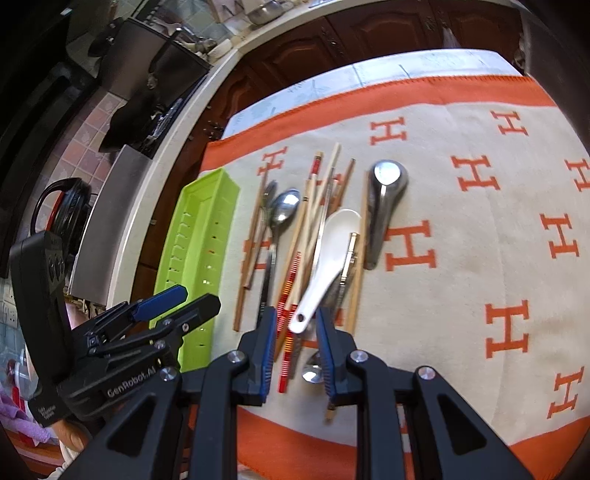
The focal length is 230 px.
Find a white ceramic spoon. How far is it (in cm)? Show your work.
Pixel: (343, 222)
Edges: (294, 333), (349, 209)
Span in pixels = √((349 − 294)² + (333 − 209)²) = 136 px
True span ≈ 12.7 cm
Depth = focal length × true span ÷ span in pixels = 230 × 12.7 ÷ 136 = 21.5 cm
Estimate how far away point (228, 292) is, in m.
0.282
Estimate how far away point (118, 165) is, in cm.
35.7
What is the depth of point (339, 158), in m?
0.256
